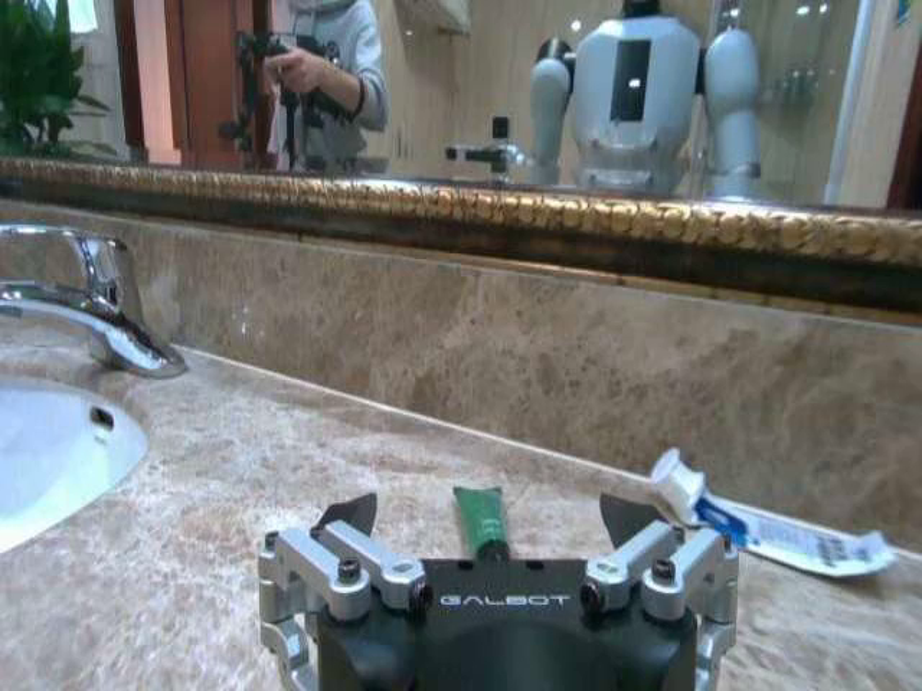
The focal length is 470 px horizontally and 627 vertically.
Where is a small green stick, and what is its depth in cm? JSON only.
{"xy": [484, 518], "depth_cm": 30.9}
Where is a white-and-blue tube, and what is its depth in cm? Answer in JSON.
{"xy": [764, 524], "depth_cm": 35.4}
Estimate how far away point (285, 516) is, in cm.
33.3
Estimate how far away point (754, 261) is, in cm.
34.7
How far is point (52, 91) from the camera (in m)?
1.017
